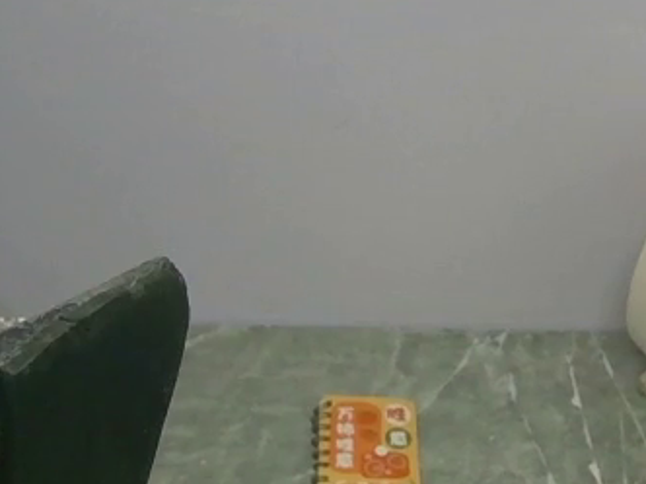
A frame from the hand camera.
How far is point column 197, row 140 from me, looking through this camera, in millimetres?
720
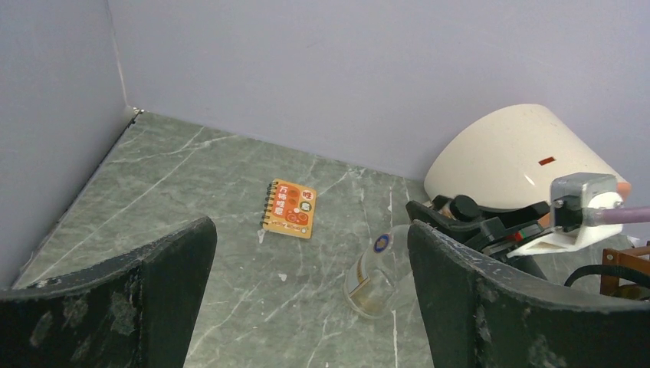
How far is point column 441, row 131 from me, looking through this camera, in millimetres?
611
